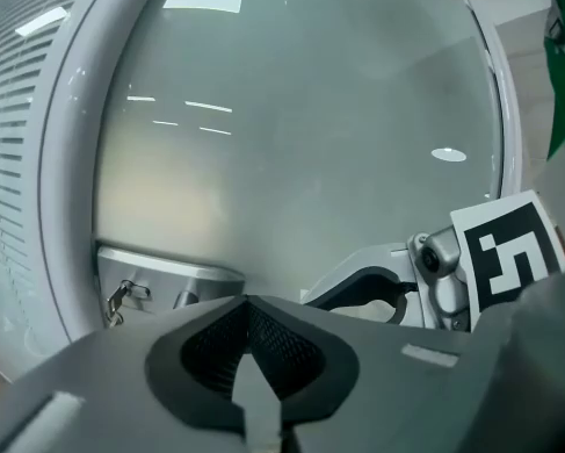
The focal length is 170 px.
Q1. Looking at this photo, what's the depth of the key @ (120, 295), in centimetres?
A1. 13.4 cm

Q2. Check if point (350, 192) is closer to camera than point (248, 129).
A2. no

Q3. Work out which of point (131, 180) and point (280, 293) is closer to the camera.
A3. point (131, 180)

